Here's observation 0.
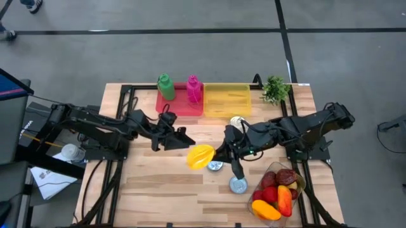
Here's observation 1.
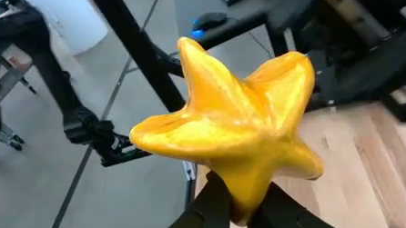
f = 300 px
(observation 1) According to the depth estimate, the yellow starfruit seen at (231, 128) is 8.8 cm from the camera.
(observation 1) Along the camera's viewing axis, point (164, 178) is 185.4 cm out.
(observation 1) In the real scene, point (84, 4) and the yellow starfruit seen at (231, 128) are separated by 437.7 cm, point to point.
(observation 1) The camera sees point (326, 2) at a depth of 19.9 cm.
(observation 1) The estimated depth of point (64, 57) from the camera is 451.3 cm.
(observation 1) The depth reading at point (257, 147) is 8.4 cm.
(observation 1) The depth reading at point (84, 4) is 393.5 cm.
